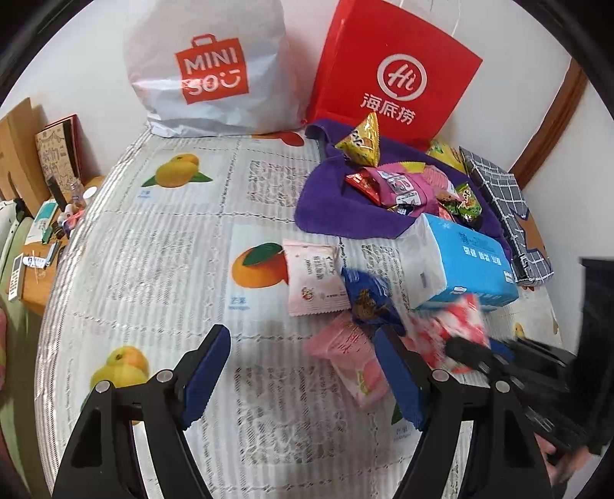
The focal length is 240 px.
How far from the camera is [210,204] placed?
0.23m

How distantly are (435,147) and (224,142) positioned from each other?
1.303 feet

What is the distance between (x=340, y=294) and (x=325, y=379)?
0.07 metres

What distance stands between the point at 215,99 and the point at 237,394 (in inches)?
13.10

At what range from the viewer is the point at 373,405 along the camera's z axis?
0.16 m

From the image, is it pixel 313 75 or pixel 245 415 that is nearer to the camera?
pixel 245 415

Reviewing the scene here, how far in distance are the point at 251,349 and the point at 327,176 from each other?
17.9cm

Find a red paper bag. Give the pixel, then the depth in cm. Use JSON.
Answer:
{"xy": [392, 73], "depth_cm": 24.9}

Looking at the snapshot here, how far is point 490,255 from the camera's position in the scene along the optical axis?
210 mm

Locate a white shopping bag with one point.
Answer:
(207, 65)

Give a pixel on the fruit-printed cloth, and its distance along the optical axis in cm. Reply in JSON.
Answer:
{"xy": [161, 246], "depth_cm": 18.9}

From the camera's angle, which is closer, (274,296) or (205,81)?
(274,296)

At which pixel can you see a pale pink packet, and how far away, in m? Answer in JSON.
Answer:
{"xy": [351, 359], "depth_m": 0.157}

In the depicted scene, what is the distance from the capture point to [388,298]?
199 mm

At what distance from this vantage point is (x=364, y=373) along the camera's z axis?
0.15 metres

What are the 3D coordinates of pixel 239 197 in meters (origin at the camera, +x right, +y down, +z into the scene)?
(-0.068, -0.075, 0.240)

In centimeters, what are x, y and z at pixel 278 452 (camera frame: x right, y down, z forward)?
(-1.7, 12.9, 12.5)

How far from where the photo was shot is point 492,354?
109mm

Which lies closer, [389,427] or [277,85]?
[389,427]

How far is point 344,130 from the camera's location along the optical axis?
33.6cm

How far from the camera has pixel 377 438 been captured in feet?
0.46
